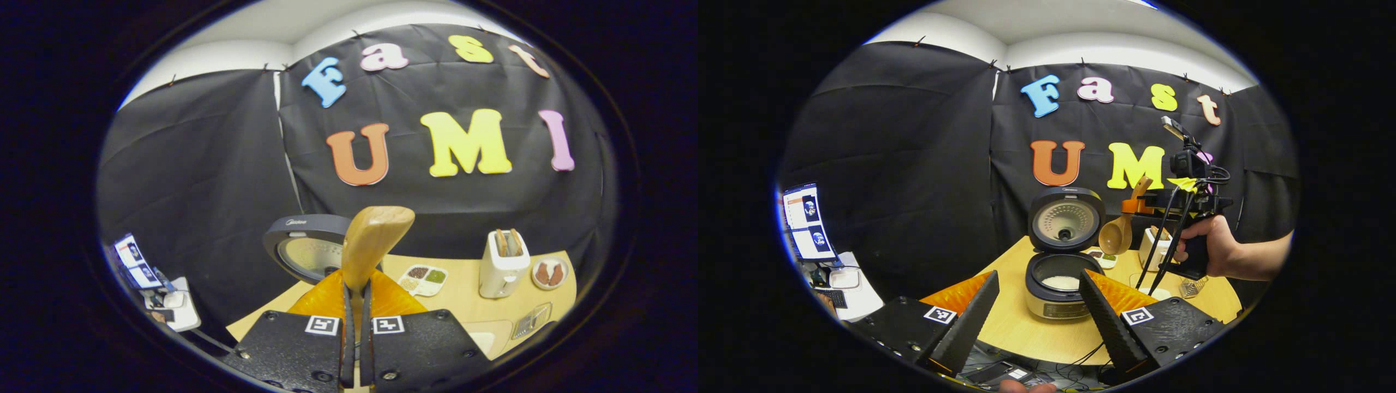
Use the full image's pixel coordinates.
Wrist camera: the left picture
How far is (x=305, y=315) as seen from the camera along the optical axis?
6.4 cm

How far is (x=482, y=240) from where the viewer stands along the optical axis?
606 mm

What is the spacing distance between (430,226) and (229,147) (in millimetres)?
1113

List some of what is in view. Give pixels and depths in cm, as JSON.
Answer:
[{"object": "wooden spoon", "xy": [370, 246], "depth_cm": 9.0}]

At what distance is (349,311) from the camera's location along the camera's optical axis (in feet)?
0.253

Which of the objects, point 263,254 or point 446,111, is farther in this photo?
point 263,254

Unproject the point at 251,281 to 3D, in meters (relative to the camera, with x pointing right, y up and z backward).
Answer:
(-0.712, -0.657, -0.975)

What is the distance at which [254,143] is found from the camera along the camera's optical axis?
75.2 cm

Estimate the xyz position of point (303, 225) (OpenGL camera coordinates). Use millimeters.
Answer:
(-71, -42, -251)

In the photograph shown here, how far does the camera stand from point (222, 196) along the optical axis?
808 millimetres

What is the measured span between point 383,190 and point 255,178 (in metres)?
0.651

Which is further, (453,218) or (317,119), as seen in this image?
(317,119)

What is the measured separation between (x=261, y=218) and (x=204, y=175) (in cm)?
49.9

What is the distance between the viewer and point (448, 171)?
2.133ft

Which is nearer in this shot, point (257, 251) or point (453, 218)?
point (453, 218)

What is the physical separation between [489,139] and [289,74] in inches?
47.07

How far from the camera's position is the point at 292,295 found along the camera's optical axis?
59.0 cm

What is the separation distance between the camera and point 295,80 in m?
0.801
